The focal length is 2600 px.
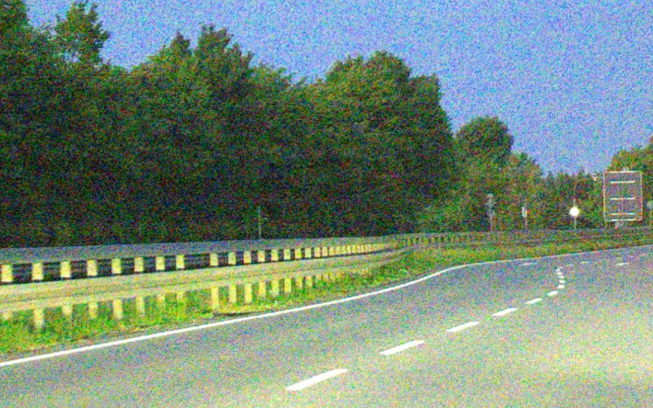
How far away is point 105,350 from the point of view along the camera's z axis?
28655 millimetres

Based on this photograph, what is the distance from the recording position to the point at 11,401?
2083cm

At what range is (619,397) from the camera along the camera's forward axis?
69.5ft

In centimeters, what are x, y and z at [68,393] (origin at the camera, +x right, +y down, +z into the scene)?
(-217, 158, 2190)

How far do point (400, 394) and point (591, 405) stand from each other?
1.92 metres

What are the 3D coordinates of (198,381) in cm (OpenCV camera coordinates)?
(-114, 157, 2324)

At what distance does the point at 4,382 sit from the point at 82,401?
6.93 feet

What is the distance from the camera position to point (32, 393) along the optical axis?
2187 centimetres

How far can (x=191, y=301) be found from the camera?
37993 millimetres

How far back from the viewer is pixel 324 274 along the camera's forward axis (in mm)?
50831

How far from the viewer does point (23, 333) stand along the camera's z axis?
2969 centimetres

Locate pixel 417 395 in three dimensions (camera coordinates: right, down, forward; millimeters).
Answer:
(760, 1588, 21757)

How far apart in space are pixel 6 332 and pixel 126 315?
5348mm

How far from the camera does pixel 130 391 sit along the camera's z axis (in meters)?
22.0

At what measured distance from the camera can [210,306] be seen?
37658mm
